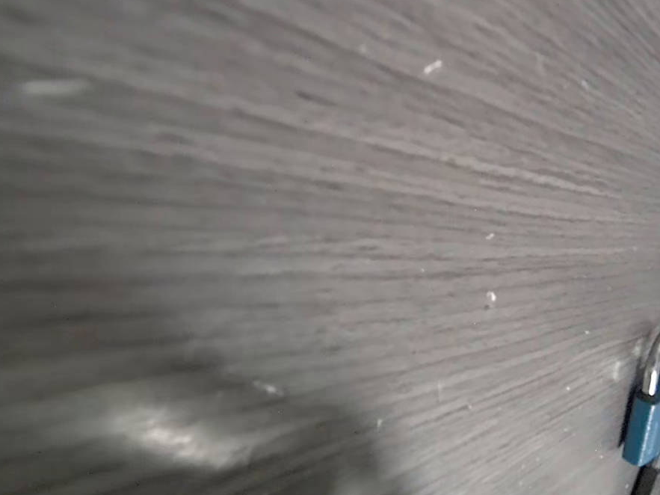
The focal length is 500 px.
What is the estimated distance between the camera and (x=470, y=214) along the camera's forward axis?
4.08 inches

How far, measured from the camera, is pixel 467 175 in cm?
10.0

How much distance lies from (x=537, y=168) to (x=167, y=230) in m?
0.087

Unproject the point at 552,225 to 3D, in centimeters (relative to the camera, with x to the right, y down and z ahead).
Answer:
(6.0, -0.5, 12.7)

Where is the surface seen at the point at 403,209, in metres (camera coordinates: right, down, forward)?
(0.014, -0.006, 0.091)

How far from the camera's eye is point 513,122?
4.17 inches

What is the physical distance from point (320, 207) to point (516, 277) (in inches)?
2.57

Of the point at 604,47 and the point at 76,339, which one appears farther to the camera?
the point at 604,47

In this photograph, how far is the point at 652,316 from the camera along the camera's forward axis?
20.9 cm

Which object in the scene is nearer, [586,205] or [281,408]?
[281,408]

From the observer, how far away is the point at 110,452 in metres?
0.067

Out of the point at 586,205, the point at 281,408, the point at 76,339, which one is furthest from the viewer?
the point at 586,205

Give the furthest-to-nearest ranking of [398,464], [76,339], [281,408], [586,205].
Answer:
[586,205] → [398,464] → [281,408] → [76,339]

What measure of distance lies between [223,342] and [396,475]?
2.27 inches

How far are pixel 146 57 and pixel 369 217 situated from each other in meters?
0.040

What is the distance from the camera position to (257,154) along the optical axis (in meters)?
0.071

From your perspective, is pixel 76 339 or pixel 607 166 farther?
pixel 607 166

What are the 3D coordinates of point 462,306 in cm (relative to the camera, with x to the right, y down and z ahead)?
(3.1, 1.3, 10.9)

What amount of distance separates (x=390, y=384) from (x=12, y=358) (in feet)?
0.209

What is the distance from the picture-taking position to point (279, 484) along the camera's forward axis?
0.086 m

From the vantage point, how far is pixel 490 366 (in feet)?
0.404

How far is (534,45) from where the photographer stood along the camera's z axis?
0.344ft
